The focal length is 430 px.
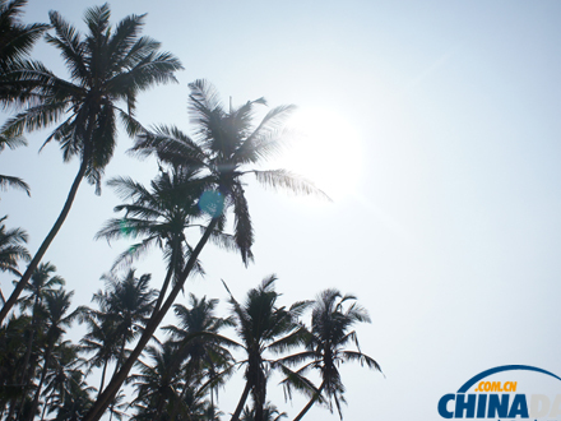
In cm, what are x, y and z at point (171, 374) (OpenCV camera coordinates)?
(-574, 856, 2253)

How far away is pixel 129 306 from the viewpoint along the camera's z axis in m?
26.0

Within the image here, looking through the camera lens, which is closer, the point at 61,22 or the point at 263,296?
the point at 61,22

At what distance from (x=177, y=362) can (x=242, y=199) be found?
27.7ft

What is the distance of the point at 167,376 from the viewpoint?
67.5 feet

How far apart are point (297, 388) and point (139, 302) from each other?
12868 millimetres

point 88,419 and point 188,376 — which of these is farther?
point 188,376

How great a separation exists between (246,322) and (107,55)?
1171 cm

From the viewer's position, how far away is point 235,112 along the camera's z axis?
1539cm

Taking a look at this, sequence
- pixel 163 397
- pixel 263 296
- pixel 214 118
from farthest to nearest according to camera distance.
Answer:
pixel 163 397, pixel 263 296, pixel 214 118

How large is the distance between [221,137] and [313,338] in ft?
37.5

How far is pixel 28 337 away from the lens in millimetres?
29319

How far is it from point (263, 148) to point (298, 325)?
892 cm

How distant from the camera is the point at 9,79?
42.1 ft

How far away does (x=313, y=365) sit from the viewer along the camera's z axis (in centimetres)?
2248

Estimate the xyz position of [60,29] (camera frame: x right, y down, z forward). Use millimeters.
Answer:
(-7585, -6216, 14072)

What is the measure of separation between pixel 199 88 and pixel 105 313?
59.7ft

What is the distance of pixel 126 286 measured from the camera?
2605 cm

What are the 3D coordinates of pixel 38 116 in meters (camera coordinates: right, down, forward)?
(-8.43, -3.26, 14.29)

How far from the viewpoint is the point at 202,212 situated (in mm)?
16602

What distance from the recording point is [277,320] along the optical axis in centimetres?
1871

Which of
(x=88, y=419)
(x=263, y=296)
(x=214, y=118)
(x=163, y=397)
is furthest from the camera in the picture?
(x=163, y=397)

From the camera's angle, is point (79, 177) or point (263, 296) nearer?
point (79, 177)
